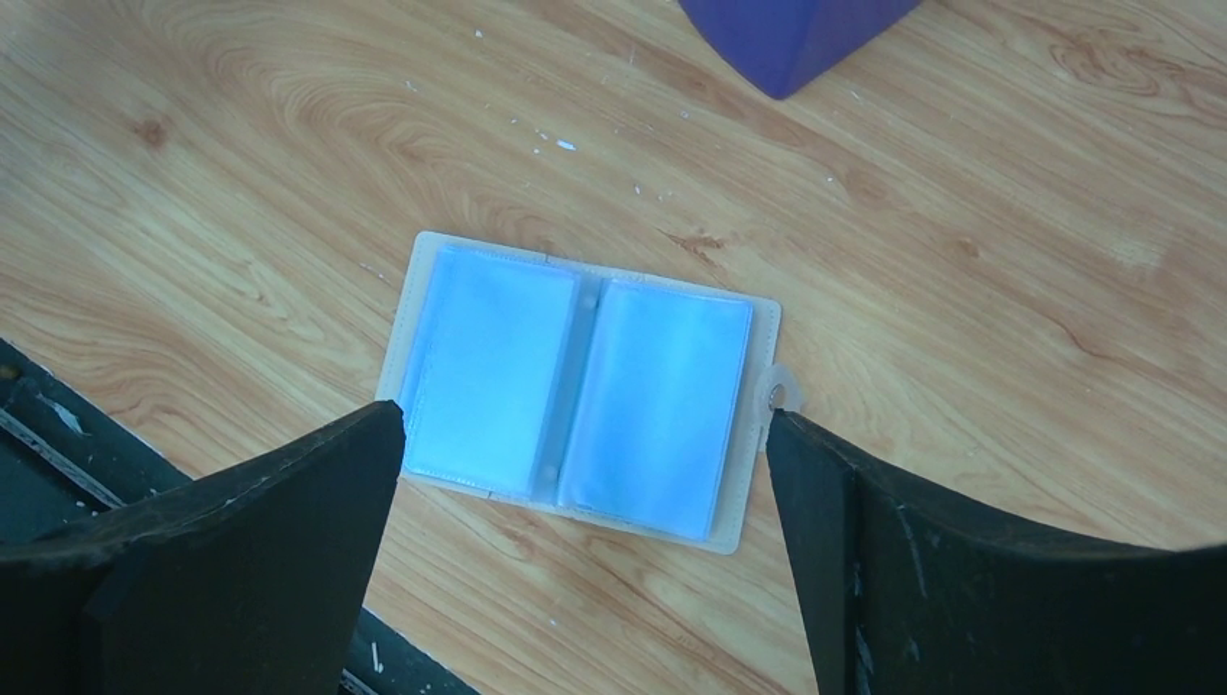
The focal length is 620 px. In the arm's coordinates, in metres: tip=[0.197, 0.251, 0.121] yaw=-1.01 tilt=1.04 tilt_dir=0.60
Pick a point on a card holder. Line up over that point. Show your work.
Card holder: pixel (576, 372)
Going straight down, the gripper lands at: (610, 428)
Offset right in the picture ≈ -0.013 m
Offset up in the picture ≈ 0.022 m
Picture right, in the arm's axes = (cos(yaw), sin(yaw)) = (cos(-1.01), sin(-1.01)) = (0.532, -0.847)
Picture up, in the arm's axes = (-sin(yaw), cos(yaw)) = (0.847, 0.532)
Move = offset right × picture right + offset up × picture up = -0.013 × (0.532, -0.847) + 0.022 × (0.847, 0.532) = (0.012, 0.023) m
Goal = tip + move = (0.197, 0.251) + (0.012, 0.023) = (0.209, 0.274) m
Distance to move = √(0.012² + 0.023²) = 0.026 m
Already lined up (within 0.02 m)? 0.026 ≥ 0.02, so no
